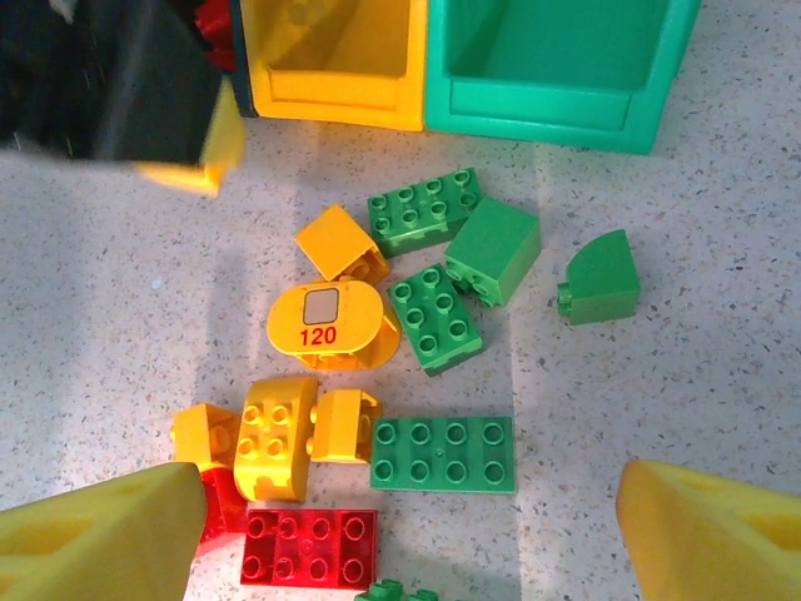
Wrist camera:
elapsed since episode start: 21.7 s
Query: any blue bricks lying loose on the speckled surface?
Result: No, the loose bricks in view are green, yellow and red.
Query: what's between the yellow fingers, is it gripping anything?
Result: It isn't gripping anything; the fingers are apart with bricks lying on the surface between them.
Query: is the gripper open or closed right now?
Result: open
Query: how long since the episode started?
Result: 21.7 s
Query: What about the loose legos seen at (432, 319), within 0.2 meters of the jaw tips? Reply YES or NO.
Result: YES
